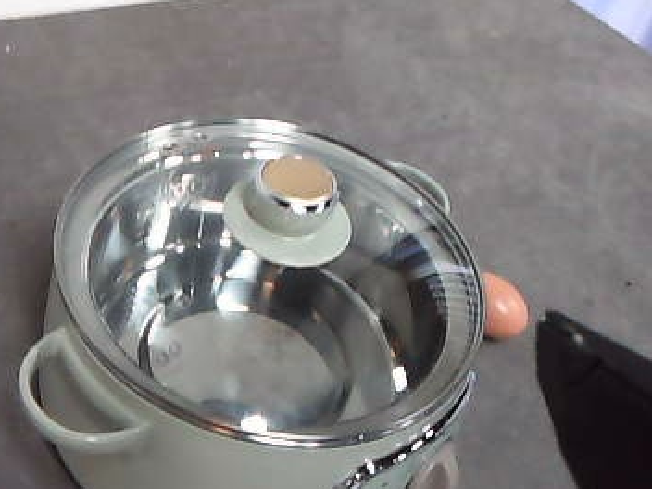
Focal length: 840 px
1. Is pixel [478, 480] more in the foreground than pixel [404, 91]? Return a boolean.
True
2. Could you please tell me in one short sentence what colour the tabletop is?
The tabletop is grey.
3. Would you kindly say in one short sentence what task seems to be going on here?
The gripper seems to be getting ready to handle the egg or the cooking pot, perhaps to put the egg inside.
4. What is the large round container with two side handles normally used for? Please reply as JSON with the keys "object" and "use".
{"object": "pot", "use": "cooking food"}
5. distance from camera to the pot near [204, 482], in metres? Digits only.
0.402
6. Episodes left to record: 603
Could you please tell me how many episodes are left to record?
603 episodes
